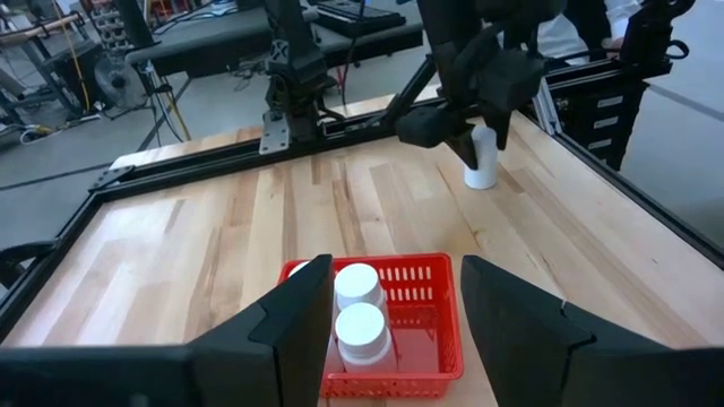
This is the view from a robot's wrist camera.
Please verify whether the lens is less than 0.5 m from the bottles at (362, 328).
yep
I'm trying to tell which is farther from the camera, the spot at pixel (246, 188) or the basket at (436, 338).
the spot at pixel (246, 188)
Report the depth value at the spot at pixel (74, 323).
0.428 m
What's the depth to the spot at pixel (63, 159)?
2.826 m
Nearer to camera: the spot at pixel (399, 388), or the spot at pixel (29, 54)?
the spot at pixel (399, 388)
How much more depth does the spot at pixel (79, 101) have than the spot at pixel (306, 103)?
2.690 m
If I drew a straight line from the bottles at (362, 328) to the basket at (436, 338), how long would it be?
0.113 m
